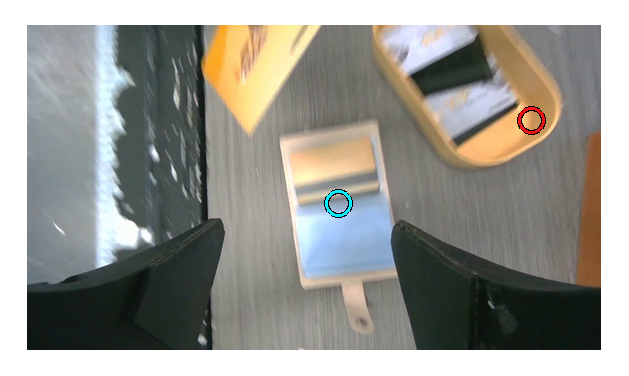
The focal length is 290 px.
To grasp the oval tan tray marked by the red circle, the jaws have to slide right.
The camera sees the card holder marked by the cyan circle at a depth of 29.9 centimeters.
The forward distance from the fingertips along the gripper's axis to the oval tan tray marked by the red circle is 14.7 centimeters.
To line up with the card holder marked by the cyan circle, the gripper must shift right.
